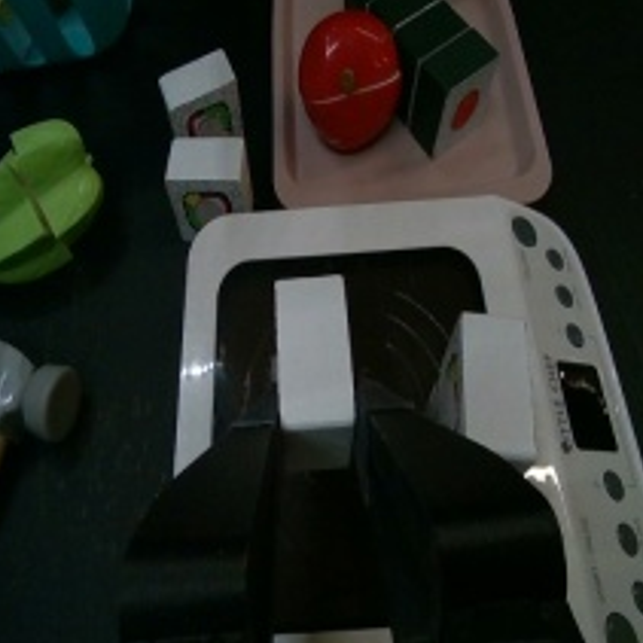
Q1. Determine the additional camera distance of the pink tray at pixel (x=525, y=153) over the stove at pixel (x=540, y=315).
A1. 5.7 cm.

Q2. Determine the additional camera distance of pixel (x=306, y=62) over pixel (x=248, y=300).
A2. 3.4 cm.

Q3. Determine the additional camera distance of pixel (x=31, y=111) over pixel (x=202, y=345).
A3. 9.1 cm.

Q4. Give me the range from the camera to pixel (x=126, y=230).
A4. 24.8 cm.

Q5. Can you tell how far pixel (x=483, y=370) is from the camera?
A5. 14.8 cm.

